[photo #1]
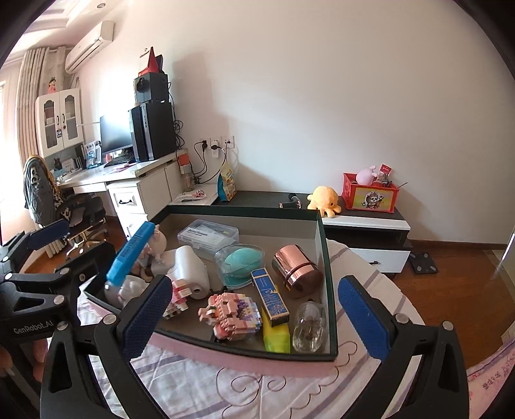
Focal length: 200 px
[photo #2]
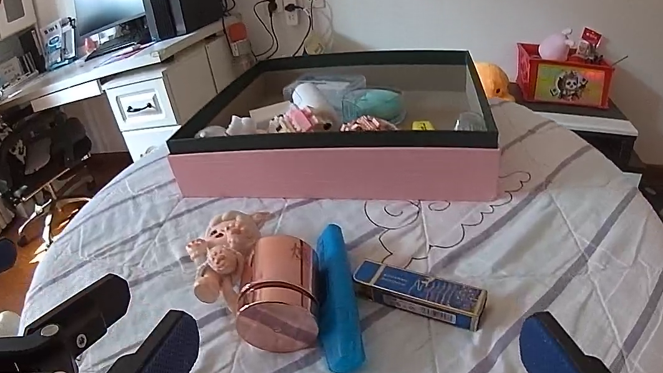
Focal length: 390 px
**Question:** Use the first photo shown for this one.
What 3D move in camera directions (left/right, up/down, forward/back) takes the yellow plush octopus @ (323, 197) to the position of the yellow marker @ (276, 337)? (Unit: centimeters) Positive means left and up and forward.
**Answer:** [+34.9, -23.7, -83.5]

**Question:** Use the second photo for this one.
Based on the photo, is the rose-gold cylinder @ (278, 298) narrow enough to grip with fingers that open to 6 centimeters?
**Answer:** yep

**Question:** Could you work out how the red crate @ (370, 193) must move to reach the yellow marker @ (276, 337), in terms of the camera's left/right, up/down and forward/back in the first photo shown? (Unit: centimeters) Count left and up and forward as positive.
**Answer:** [+65.1, -26.7, -82.9]

